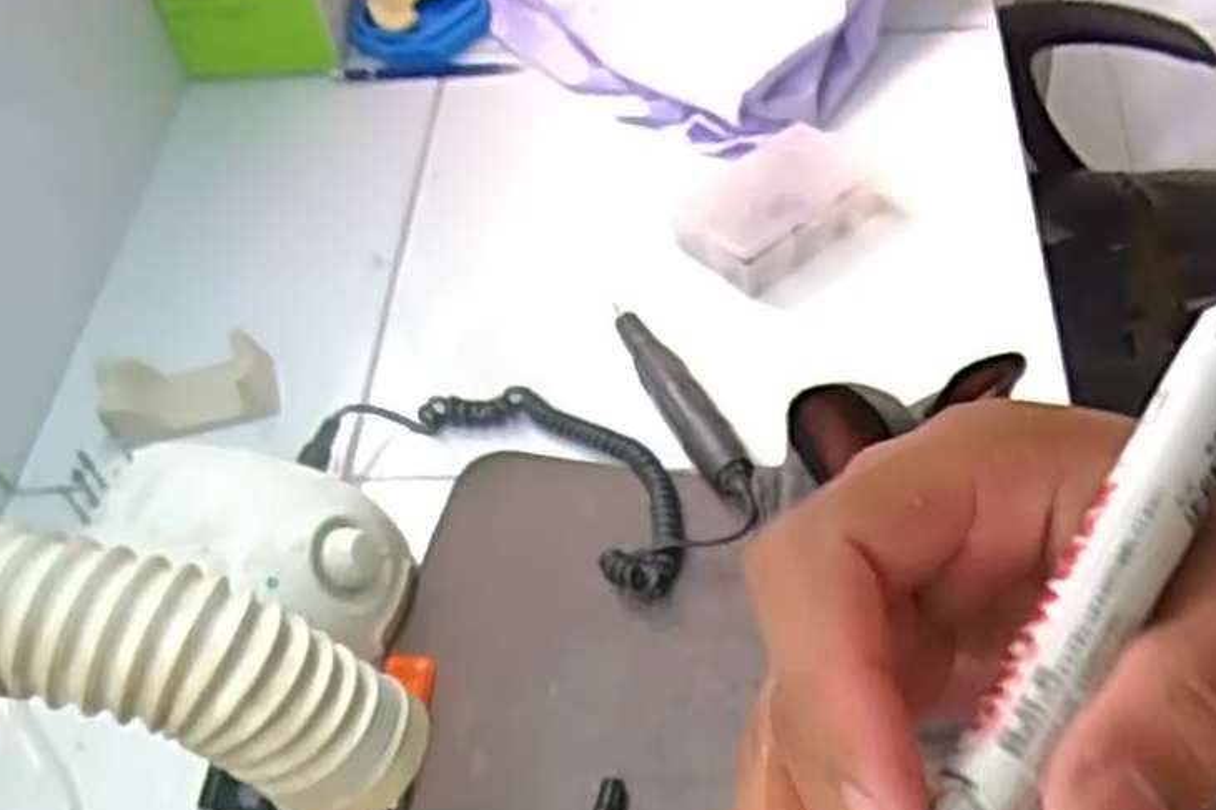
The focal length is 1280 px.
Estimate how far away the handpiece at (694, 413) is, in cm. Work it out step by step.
Edges: (620, 312), (751, 508)
Real span ≈ 13.1 cm
Apparent span = √((751 - 620)² + (508 - 312)²) = 236 px
Distance = focal length · real span / apparent span = 1280 · 13.1 / 236 = 71.1 cm
